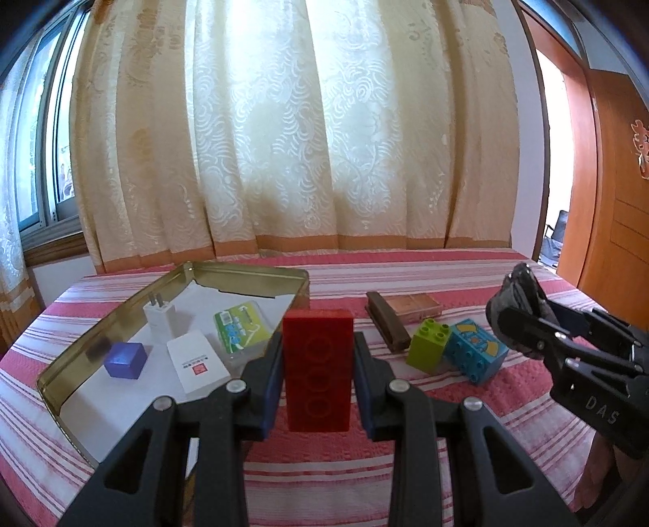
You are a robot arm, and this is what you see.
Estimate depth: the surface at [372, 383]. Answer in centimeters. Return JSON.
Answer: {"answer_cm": 8}
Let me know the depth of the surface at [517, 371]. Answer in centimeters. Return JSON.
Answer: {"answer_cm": 18}
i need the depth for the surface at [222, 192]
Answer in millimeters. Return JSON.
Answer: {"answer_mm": 398}
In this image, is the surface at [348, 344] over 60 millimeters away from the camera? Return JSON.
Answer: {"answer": true}
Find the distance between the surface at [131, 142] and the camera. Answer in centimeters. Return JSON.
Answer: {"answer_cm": 32}
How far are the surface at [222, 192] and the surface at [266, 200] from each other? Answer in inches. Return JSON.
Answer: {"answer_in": 3}
